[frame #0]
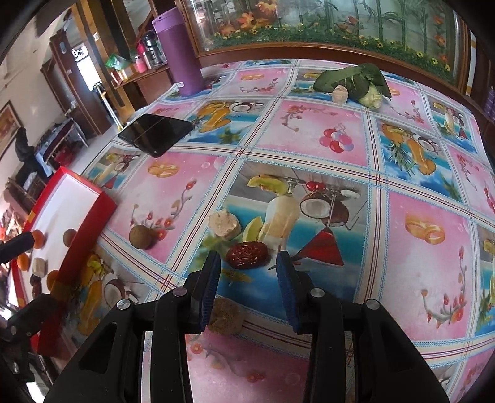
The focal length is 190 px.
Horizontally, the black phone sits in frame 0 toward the left.
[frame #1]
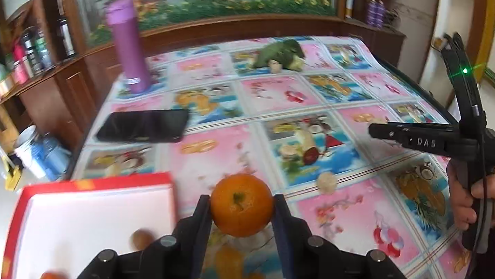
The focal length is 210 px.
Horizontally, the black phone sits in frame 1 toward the left.
